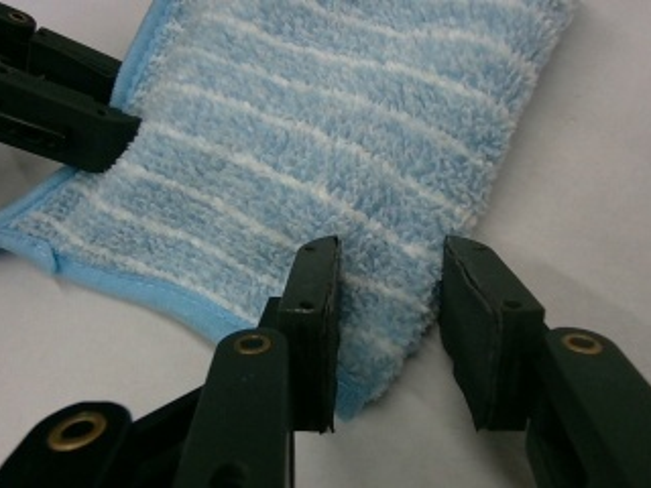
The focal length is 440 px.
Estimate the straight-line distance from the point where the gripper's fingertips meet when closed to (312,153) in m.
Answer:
0.038

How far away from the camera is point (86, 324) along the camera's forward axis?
142mm

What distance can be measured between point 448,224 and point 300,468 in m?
0.066

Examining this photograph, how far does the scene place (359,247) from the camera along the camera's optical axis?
99mm

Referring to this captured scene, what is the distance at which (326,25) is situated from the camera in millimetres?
131

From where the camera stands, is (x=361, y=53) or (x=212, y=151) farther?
(x=212, y=151)

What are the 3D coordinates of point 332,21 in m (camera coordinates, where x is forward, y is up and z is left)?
(0.130, 0.066, -0.002)

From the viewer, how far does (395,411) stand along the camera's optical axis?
0.337 ft

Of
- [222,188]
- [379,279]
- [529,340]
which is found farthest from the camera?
[222,188]

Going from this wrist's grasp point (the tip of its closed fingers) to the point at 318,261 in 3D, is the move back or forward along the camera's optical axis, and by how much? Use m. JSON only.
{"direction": "back", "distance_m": 0.024}

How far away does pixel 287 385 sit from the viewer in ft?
0.194

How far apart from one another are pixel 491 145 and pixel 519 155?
0.034 meters

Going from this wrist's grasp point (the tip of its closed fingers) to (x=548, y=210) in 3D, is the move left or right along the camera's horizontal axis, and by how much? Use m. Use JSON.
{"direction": "right", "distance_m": 0.043}

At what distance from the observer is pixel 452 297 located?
0.274 ft

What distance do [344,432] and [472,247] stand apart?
5.4 centimetres

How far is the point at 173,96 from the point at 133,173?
29mm

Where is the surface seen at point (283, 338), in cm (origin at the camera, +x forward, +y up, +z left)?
(6.8, -1.4, 0.6)

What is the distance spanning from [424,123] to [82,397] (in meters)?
0.120

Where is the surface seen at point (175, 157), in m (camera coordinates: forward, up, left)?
(0.145, 0.028, 0.048)

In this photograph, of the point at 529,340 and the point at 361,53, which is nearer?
the point at 529,340

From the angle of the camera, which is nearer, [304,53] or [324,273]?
[324,273]

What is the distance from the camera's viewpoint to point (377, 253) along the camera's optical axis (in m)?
0.097

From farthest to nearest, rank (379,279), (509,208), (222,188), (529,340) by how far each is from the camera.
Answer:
(222,188)
(509,208)
(379,279)
(529,340)

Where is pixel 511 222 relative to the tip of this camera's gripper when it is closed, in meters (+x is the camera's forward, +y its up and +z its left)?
(0.004, 0.012, -0.034)

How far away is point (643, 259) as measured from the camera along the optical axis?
0.101m

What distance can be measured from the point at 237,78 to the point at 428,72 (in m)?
0.060

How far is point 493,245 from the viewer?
110 mm
